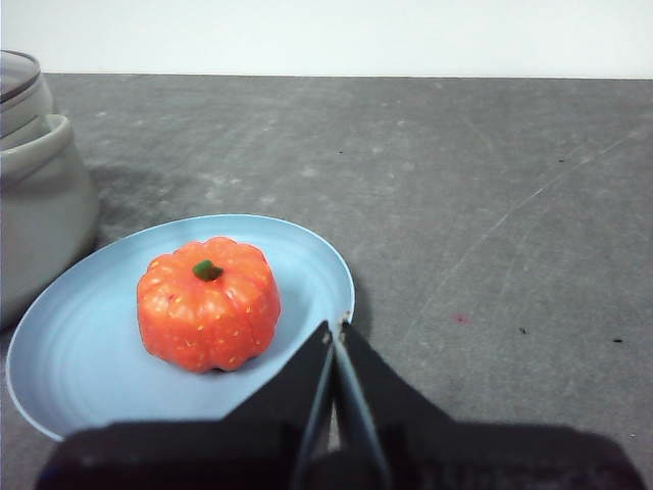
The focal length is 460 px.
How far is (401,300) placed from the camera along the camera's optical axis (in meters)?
0.31

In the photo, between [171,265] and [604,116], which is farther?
[604,116]

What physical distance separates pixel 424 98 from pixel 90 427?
55.2cm

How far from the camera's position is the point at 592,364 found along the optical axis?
0.851 feet

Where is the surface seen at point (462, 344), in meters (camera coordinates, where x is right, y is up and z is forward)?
(0.077, -0.061, 0.276)

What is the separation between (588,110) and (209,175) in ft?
1.50

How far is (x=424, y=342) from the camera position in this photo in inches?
10.98

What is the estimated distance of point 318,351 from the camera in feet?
0.35

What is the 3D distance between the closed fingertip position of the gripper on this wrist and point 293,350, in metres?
0.15

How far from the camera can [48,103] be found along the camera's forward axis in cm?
30.0

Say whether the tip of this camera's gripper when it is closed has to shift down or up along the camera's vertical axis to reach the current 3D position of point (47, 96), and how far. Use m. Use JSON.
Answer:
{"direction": "up", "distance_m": 0.123}

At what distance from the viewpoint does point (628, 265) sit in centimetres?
32.5

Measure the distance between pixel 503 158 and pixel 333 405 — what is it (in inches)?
16.26

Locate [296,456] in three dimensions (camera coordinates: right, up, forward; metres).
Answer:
(-0.006, -0.032, 0.070)

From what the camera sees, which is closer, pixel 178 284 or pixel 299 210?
pixel 178 284

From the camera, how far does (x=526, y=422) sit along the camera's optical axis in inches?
9.20

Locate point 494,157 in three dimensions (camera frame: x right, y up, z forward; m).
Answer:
(0.164, 0.088, 0.474)

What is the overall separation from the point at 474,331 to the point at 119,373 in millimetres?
213

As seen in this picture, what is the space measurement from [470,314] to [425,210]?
0.13 m

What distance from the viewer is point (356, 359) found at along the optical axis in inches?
4.03

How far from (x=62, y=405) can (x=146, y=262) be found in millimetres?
120

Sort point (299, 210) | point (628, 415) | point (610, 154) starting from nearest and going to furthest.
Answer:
point (628, 415) < point (299, 210) < point (610, 154)

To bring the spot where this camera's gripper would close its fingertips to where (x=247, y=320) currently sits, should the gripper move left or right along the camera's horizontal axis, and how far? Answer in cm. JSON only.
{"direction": "left", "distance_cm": 4.6}

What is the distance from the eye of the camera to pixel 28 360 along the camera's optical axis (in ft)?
0.85

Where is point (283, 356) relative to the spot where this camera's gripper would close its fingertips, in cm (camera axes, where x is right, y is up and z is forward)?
(-3.0, -4.1, 13.9)

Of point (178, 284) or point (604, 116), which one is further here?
point (604, 116)

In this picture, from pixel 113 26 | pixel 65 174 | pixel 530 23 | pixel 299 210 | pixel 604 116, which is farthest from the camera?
pixel 113 26
